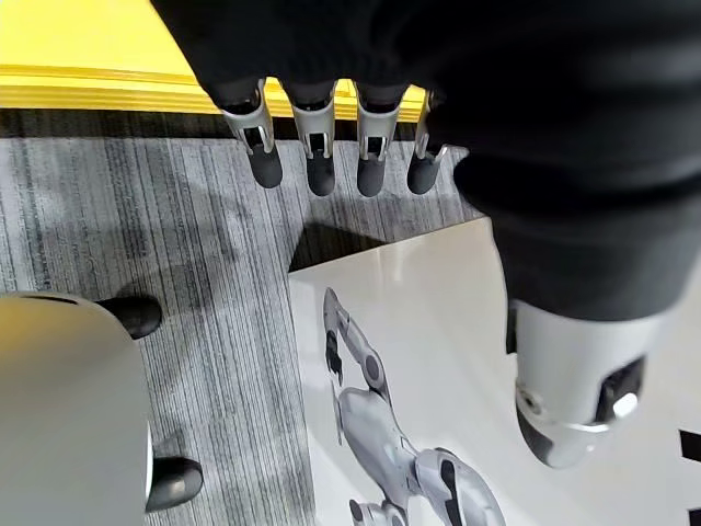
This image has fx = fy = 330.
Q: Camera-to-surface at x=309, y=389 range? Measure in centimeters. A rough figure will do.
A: 55 cm
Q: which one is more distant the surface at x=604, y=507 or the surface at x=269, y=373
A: the surface at x=269, y=373
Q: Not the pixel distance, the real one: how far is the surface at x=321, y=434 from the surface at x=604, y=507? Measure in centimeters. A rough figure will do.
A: 43 cm
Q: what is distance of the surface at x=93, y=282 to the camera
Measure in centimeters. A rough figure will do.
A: 47 cm
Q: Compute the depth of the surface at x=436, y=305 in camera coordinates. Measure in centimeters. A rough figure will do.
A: 27 cm
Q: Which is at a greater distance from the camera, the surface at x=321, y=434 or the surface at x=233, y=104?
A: the surface at x=321, y=434
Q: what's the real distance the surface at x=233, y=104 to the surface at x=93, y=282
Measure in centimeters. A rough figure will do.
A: 51 cm
